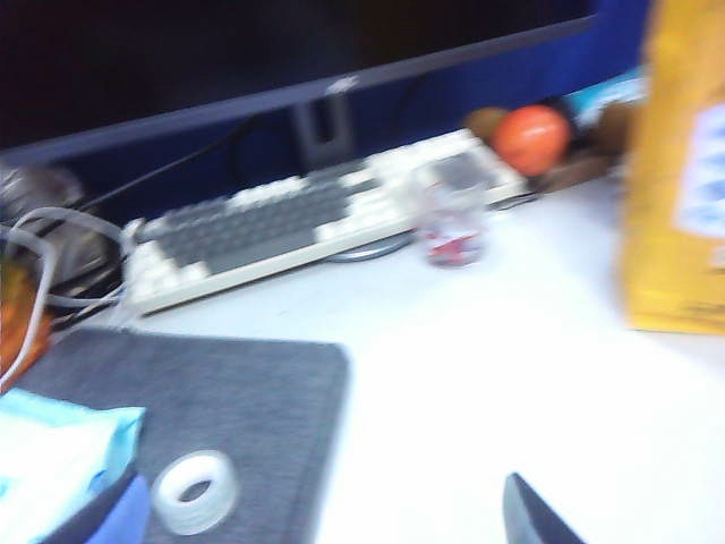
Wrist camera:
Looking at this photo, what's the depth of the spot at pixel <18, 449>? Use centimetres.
It's 31.5 centimetres away.
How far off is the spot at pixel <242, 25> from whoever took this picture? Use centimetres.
Around 45.0 centimetres.
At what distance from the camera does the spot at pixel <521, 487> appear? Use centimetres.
It's about 8.8 centimetres away.
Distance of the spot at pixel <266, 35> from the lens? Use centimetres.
I'd estimate 46.2 centimetres.
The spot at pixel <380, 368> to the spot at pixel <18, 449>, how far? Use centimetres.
25.0 centimetres
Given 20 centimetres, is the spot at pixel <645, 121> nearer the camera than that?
No
